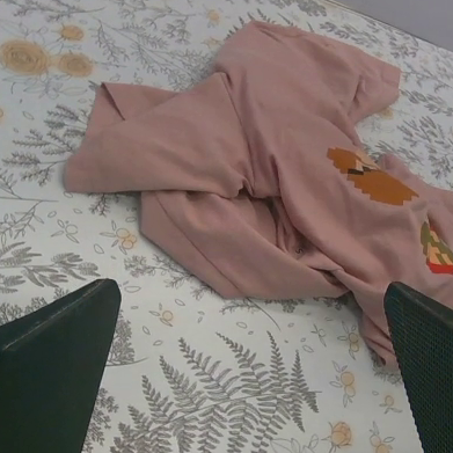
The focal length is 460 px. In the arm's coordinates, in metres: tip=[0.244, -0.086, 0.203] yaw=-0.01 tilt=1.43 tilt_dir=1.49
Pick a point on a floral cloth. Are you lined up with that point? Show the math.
Floral cloth: pixel (245, 403)
Going straight down, the gripper lands at: (127, 396)
Error right in the image: about 0.083 m
Error up in the image: about 0.003 m
Image right, in the arm's axes = (cos(yaw), sin(yaw)) = (cos(-0.01), sin(-0.01)) = (1.000, -0.010)
Image up, in the arm's axes = (-sin(yaw), cos(yaw)) = (0.010, 1.000)
Move = error right * image right + error up * image up = 0.083 * (1.000, -0.010) + 0.003 * (0.010, 1.000) = (0.083, 0.002) m
Goal = tip + move = (0.244, -0.086) + (0.083, 0.002) = (0.327, -0.084) m
Length of the move = sqrt(0.083^2 + 0.002^2) = 0.083 m
Lined up (within 0.02 m)? 0.083 >= 0.02, so no
